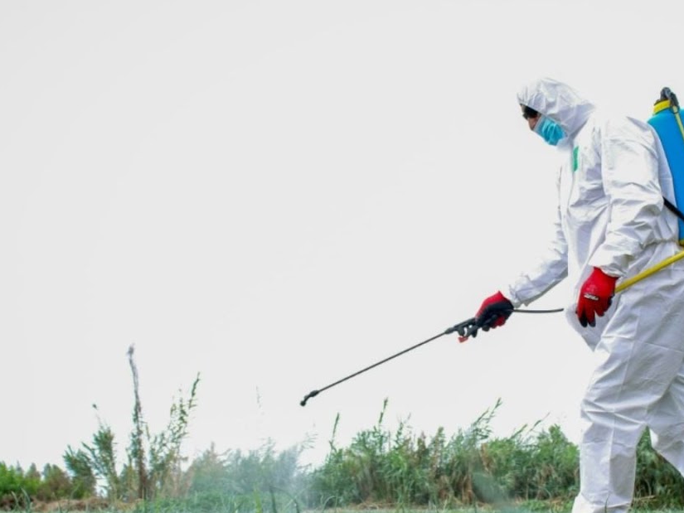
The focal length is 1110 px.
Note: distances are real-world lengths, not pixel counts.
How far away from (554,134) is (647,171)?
2.40ft

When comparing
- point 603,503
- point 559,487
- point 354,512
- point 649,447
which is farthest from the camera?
point 559,487

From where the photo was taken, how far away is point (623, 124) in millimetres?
4794

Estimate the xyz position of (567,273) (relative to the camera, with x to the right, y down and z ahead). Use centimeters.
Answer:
(115, 9, 561)

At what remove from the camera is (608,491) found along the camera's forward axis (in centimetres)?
439

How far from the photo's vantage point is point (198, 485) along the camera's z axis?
36.6 feet

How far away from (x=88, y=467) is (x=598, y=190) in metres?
10.2

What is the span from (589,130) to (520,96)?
509 millimetres

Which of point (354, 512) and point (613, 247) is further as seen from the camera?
point (354, 512)

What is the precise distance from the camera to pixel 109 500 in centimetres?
1187

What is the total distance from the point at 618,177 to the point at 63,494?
1205 centimetres

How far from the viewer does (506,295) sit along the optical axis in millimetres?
5733

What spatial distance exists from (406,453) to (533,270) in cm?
852

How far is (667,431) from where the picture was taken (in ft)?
15.5

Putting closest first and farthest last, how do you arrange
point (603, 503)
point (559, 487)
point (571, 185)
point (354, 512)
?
point (603, 503) → point (571, 185) → point (354, 512) → point (559, 487)

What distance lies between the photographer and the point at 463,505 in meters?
11.6

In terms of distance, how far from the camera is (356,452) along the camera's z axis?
14.1 m

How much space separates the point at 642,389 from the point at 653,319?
0.98 ft

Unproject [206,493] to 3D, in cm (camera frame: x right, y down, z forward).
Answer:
(-112, 197, 927)

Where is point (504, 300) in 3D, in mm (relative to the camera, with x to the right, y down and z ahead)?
(846, 229, 5752)

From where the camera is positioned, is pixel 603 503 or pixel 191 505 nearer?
pixel 603 503

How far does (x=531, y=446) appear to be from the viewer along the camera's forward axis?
14.1 meters
